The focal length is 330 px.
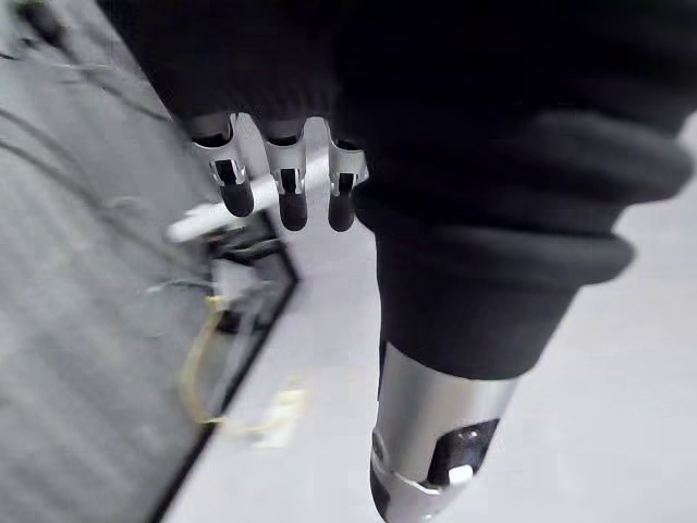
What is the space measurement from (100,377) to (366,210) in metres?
0.794

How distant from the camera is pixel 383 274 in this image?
79 millimetres

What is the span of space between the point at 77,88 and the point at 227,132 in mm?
877

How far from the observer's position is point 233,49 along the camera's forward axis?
0.072 meters

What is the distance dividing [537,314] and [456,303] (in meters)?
0.016

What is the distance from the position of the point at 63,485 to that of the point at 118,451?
9.7cm

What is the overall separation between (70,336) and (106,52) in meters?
0.680

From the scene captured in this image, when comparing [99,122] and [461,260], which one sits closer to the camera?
[461,260]

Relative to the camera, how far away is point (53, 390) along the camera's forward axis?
1.884ft

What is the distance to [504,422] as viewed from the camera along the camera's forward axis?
1.947 ft

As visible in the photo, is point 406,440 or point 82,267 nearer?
point 406,440

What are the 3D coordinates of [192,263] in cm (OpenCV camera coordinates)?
(-45.4, -2.1, 91.1)

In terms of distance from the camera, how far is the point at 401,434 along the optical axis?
96 millimetres

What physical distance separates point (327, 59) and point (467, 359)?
6.9 centimetres

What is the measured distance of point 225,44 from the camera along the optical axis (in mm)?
71

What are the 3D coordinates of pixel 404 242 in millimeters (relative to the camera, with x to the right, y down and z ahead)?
(10, -6, 68)

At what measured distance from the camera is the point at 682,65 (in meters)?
0.044

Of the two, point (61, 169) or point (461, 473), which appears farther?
point (61, 169)

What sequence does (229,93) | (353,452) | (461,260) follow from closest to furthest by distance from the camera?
1. (461,260)
2. (229,93)
3. (353,452)

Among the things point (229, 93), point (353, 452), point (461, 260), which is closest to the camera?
point (461, 260)

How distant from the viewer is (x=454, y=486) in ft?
0.349

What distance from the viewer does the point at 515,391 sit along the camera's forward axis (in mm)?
635

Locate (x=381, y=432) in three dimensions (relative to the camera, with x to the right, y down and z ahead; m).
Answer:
(0.008, 0.051, 0.105)
